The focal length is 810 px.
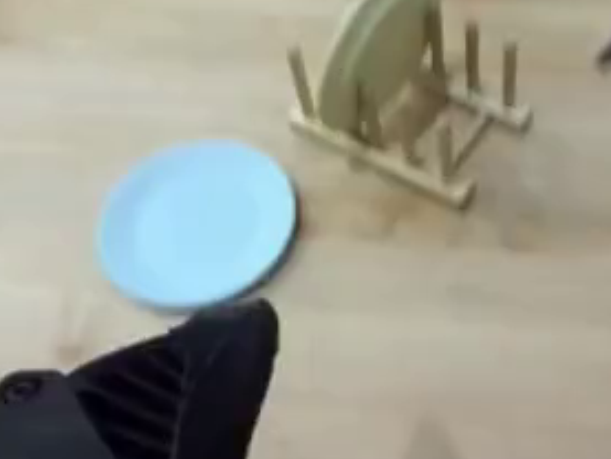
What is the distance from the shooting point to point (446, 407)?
405 mm

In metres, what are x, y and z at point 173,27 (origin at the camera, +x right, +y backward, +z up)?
(-0.088, -0.589, 0.139)

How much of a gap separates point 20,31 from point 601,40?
0.399 meters

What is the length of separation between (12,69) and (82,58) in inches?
1.84

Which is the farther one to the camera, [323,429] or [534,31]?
[534,31]

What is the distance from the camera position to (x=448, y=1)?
21.93 inches

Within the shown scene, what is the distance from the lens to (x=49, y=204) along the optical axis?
0.523m

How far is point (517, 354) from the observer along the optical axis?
412mm

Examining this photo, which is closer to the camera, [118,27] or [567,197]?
[567,197]

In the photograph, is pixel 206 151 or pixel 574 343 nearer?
pixel 574 343

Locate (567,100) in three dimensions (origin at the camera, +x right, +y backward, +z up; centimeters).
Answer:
(16.4, -49.2, 8.2)

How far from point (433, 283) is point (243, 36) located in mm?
234

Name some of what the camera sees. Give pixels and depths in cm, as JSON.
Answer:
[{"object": "dish rack", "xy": [409, 107], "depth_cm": 50.6}, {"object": "light blue plate", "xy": [199, 223], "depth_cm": 48.9}]

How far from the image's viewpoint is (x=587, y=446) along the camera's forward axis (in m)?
0.379

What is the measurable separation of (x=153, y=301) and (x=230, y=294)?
4.2 centimetres

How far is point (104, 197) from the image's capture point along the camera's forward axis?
519 millimetres

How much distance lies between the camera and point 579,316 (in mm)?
415

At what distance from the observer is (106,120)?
552 mm
